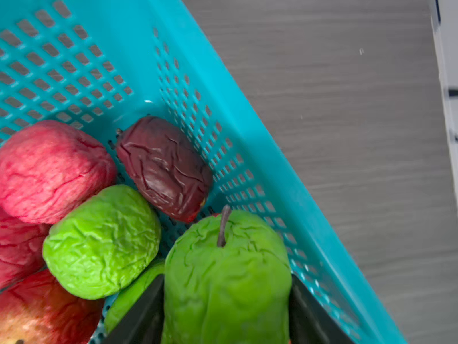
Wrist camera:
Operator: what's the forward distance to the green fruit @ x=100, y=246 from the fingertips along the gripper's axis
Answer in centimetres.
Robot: Approximately 2.6 cm
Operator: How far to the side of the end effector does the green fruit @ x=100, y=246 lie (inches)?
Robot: 3.3 in to the left
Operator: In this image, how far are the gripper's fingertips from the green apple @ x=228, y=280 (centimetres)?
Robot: Approximately 2.7 cm
